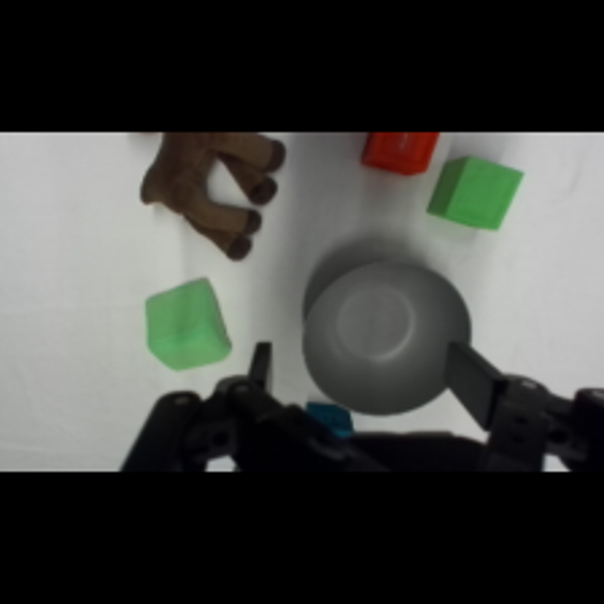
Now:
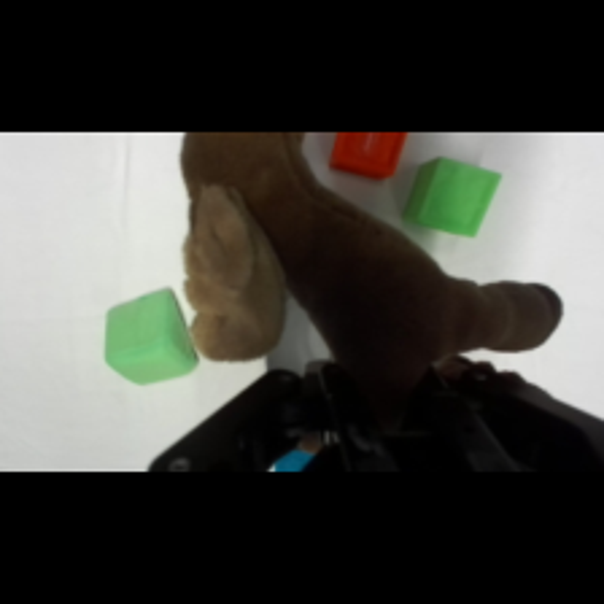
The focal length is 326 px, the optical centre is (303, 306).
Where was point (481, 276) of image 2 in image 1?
[498, 268]
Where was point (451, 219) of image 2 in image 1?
[476, 213]
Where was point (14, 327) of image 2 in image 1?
[54, 316]
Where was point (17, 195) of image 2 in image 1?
[60, 189]
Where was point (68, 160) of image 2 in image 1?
[111, 156]
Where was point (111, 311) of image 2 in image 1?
[150, 300]
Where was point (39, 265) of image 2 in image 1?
[80, 257]
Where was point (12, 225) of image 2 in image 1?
[54, 218]
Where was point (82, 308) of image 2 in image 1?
[120, 298]
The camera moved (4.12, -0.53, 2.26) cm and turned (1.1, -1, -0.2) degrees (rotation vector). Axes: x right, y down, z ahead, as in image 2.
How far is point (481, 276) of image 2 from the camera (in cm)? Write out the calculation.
Match in image 1: (498, 268)
Lens distortion: small
Without the rotation = (498, 268) rotated by (-1.1, 1, 0.2) degrees = (506, 275)
Shift in x = 506 − 481 = 25 px
Pixels from centre = 506 − 303 = 203 px
Depth = (focal length × move right − pixels from centre × move ahead) ÷ shift = (326 × 4.12 − 203 × 2.26) ÷ 25 = (1343.12 − 458.78) ÷ 25 = 884.34 ÷ 25 = 35.4 cm
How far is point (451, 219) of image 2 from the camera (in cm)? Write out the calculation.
Match in image 1: (476, 213)
Lens distortion: small
Without the rotation = (476, 213) rotated by (-1.1, 1, 0.2) degrees = (483, 220)
Shift in x = 483 − 451 = 32 px
Pixels from centre = 483 − 303 = 180 px
Depth = (focal length × move right − pixels from centre × move ahead) ÷ shift = (326 × 4.12 − 180 × 2.26) ÷ 32 = (1343.12 − 406.8) ÷ 32 = 936.32 ÷ 32 = 29.3 cm
